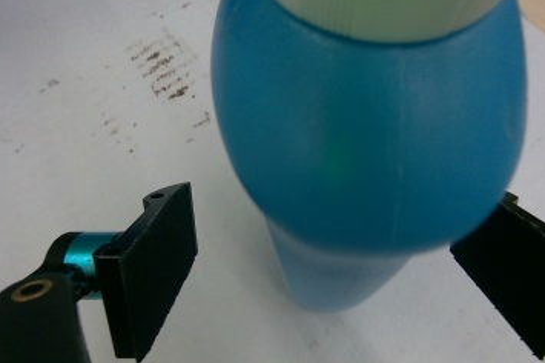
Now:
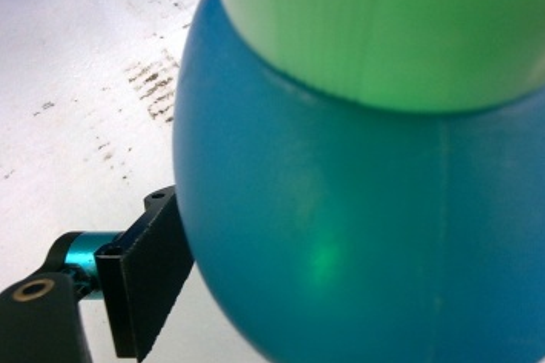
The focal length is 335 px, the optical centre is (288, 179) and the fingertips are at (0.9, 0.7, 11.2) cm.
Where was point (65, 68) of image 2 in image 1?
[67, 46]
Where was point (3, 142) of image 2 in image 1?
[12, 118]
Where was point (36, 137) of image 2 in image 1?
[43, 113]
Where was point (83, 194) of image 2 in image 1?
[92, 166]
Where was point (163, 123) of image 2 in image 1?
[166, 100]
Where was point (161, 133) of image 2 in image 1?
[165, 109]
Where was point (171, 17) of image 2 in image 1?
out of view
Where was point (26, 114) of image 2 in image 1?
[32, 91]
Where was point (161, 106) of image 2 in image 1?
[164, 84]
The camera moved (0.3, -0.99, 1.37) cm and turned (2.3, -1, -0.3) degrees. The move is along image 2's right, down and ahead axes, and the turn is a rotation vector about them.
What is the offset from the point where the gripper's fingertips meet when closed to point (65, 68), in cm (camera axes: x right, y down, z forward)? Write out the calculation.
Same point in image 1: (67, 46)
Lens distortion: small
Corrected for the turn = (67, 46) rotated by (-2.3, 1, 0.3) degrees = (79, 62)
Shift in x = 79 − 65 = 14 px
Pixels from centre = 79 − 288 = -209 px
Depth = (focal length × move right − pixels from centre × move ahead) ÷ shift = (335 × 0.3 − (-209) × 1.37) ÷ 14 = (100.5 − (-286.33)) ÷ 14 = 386.83 ÷ 14 = 27.6 cm
Right of the camera ≈ -18.6 cm
Down from the camera ≈ -9.2 cm
Offset = (right, down, depth) − fingertips = (-18.6, -9.2, 27.6) − (0.9, 0.7, 11.2) = (-19.5, -9.9, 16.4) cm
Between the fingers? no
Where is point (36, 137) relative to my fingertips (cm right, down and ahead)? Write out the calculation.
Same point in image 1: (43, 113)
Lens distortion: small
Corrected for the turn = (43, 113) rotated by (-2.3, 1, 0.3) degrees = (54, 126)
Shift in x = 54 − 36 = 18 px
Pixels from centre = 54 − 288 = -234 px
Depth = (focal length × move right − pixels from centre × move ahead) ÷ shift = (335 × 0.3 − (-234) × 1.37) ÷ 18 = (100.5 − (-320.58)) ÷ 18 = 421.08 ÷ 18 = 23.4 cm
Right of the camera ≈ -17.8 cm
Down from the camera ≈ -3.0 cm
Offset = (right, down, depth) − fingertips = (-17.8, -3.0, 23.4) − (0.9, 0.7, 11.2) = (-18.7, -3.7, 12.2) cm
Between the fingers? no
